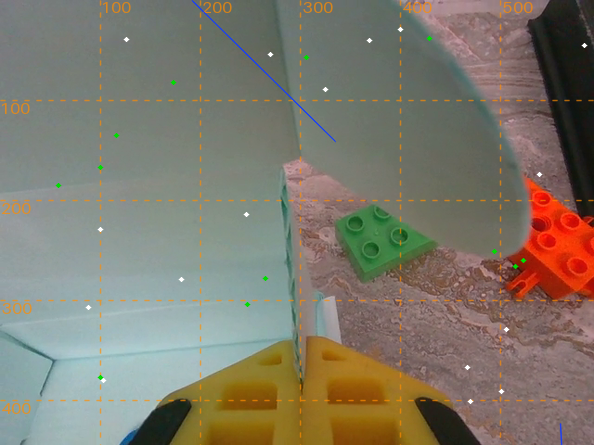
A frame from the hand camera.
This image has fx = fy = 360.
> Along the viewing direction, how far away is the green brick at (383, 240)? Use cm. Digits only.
18.2
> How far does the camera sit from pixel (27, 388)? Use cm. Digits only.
17.4
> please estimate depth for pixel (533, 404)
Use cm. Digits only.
16.1
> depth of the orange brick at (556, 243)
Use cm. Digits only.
16.8
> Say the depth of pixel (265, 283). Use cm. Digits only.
13.9
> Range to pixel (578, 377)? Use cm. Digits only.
16.4
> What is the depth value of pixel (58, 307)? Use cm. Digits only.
14.8
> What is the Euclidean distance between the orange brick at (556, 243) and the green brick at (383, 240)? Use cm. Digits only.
7.9
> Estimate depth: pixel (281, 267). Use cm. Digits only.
13.0
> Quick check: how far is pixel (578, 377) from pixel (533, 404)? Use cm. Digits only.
2.5
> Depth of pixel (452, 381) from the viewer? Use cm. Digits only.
16.9
